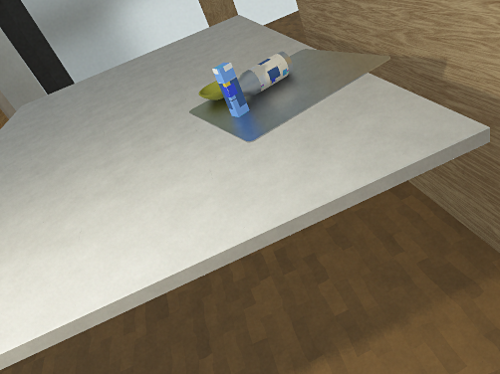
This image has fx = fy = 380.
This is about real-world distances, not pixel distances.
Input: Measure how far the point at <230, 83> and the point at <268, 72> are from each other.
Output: 5.3 inches
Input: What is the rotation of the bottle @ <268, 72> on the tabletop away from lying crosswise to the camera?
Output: 35 degrees
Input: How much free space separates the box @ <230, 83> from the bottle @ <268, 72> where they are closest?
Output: 1.0 inches
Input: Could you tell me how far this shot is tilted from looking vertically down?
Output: 59 degrees
